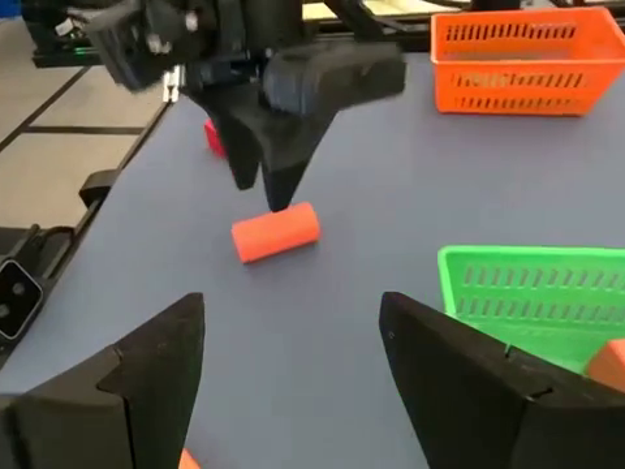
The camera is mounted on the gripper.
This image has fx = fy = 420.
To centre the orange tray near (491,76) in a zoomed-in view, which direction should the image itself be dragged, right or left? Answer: left
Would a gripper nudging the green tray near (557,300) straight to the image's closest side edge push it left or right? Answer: right
